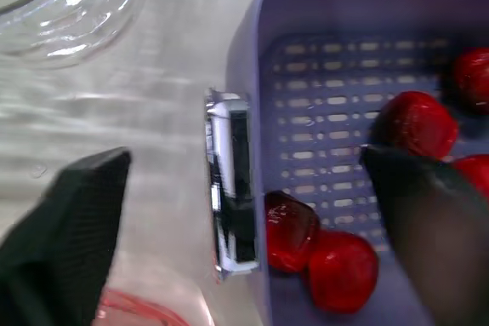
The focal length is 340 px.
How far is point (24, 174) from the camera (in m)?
0.135
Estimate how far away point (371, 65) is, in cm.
15.2
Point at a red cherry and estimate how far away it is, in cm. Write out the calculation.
Position in the image: (341, 275)
Edges: (333, 311), (350, 234)
Span in the image = √((350 - 333)² + (311 - 234)²) = 79 px
Physical span ≈ 3.0 cm
Distance from the camera = focal length · physical span / span in the image = 340 · 3.0 / 79 = 12.9 cm
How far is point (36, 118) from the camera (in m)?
0.133
